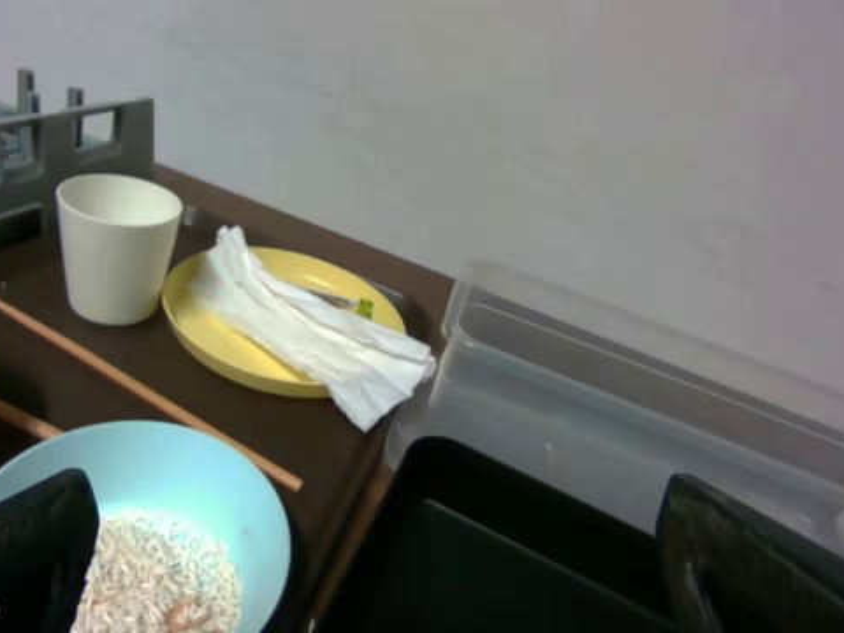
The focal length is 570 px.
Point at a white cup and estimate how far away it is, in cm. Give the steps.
Position in the image: (130, 254)
Opposite edges: (119, 176), (119, 324)
Span in the image = 324 - 176 = 148 px
Actual span ≈ 10.0 cm
Distance = focal length × actual span / span in the image = 570 × 10.0 / 148 = 38.5 cm
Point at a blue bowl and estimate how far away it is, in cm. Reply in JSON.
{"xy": [157, 466], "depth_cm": 26.7}
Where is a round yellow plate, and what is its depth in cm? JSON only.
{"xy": [224, 350], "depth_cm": 39.8}
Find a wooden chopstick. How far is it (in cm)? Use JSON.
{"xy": [64, 343], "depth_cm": 35.8}
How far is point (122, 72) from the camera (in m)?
0.63
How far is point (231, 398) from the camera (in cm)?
36.1
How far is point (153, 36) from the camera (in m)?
0.60
